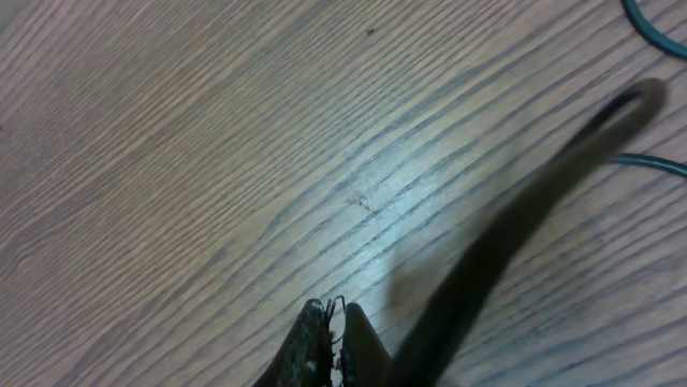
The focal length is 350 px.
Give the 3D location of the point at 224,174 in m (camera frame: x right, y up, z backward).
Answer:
(-0.070, 0.010, -0.210)

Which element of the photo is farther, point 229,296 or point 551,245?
point 229,296

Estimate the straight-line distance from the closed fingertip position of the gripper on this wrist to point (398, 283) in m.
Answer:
0.088

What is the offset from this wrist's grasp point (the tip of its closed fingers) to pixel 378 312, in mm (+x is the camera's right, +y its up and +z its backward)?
(20, -27, -84)

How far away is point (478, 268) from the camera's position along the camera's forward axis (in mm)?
167

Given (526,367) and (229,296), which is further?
(229,296)

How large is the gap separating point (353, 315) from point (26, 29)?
34.9 centimetres

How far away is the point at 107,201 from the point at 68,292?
7.1 cm

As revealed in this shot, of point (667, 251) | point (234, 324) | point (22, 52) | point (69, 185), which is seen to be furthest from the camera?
point (22, 52)

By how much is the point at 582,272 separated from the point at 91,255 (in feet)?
0.950

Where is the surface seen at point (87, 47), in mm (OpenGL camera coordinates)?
(-184, 105, -250)

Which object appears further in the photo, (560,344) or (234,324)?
(234,324)

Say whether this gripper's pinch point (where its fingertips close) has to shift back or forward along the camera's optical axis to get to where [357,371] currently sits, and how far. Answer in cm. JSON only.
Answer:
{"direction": "back", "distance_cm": 3.5}

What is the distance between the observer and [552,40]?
165 millimetres

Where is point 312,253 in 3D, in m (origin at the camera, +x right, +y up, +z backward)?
(-0.015, -0.033, -0.191)

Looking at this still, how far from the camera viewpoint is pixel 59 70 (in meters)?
0.256

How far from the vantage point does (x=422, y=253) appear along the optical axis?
0.573 ft

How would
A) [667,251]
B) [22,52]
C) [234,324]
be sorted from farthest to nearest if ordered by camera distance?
1. [22,52]
2. [234,324]
3. [667,251]

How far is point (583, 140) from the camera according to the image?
0.518 feet

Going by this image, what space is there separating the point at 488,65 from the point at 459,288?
11.1 centimetres

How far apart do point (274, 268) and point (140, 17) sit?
0.196 metres

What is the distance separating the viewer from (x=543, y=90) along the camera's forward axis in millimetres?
164

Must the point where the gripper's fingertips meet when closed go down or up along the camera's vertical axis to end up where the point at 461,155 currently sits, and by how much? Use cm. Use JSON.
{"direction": "up", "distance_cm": 5.3}

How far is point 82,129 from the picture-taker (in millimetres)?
246

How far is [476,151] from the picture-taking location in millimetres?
171

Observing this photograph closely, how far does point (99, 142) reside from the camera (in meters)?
0.241

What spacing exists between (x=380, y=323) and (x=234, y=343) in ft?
0.286
